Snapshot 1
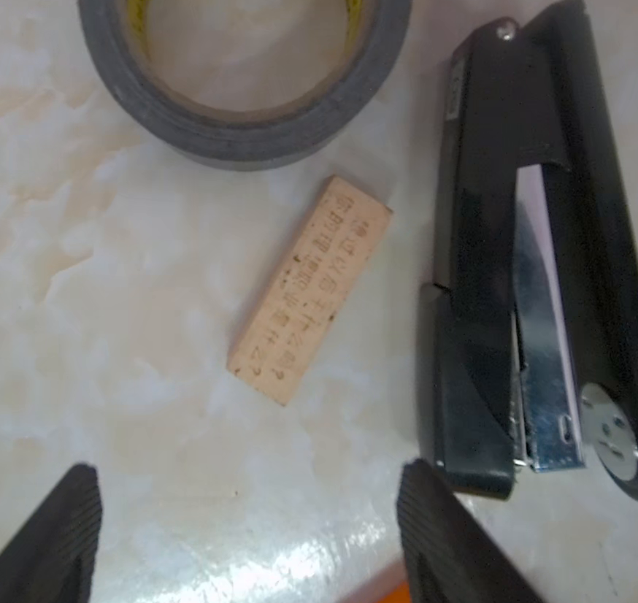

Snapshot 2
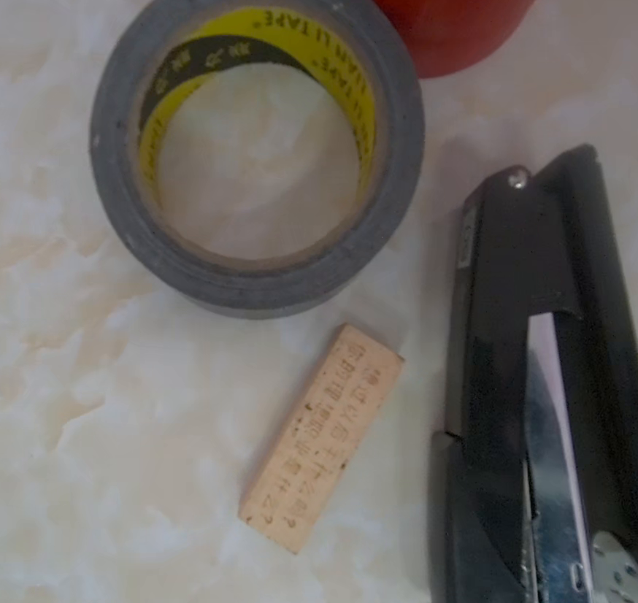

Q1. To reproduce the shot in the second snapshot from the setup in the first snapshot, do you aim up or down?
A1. Up

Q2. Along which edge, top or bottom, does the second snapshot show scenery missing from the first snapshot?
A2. Top

